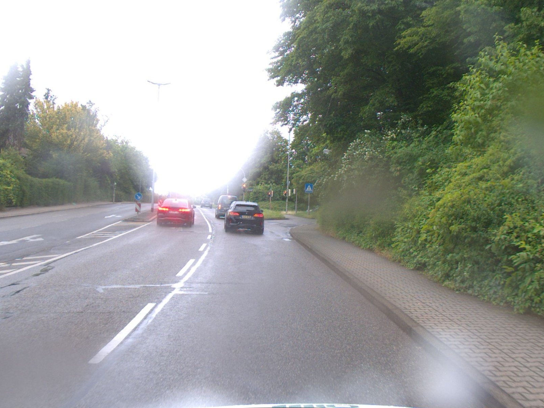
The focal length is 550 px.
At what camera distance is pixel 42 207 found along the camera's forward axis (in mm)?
45955

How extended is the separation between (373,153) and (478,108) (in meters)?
9.11

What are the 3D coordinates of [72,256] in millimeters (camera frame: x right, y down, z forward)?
(-5288, 1317, 14731)

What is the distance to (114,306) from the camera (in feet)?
26.2

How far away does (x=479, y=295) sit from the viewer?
851 cm

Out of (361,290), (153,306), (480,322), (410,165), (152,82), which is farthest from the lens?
(152,82)

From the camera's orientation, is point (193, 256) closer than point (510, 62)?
No

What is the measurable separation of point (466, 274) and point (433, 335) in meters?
3.31

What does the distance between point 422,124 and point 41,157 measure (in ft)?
172

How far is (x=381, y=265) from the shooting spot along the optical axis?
12752 mm

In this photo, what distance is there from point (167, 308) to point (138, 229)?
759 inches

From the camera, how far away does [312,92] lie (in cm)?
2642

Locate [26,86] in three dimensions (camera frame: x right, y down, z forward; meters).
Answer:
(-26.89, -12.26, 60.91)

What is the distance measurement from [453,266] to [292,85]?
1909 centimetres

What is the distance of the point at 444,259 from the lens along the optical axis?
10.2 m

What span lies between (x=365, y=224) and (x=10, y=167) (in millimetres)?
27896

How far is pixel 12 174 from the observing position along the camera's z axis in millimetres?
37869

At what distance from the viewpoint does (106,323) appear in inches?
276

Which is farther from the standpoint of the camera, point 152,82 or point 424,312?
point 152,82

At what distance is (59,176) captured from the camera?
2288 inches

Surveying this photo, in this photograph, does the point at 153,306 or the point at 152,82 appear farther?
the point at 152,82

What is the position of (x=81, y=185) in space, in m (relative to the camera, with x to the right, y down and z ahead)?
(-21.87, -2.01, 63.62)

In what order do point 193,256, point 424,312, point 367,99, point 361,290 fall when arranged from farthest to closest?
point 367,99
point 193,256
point 361,290
point 424,312
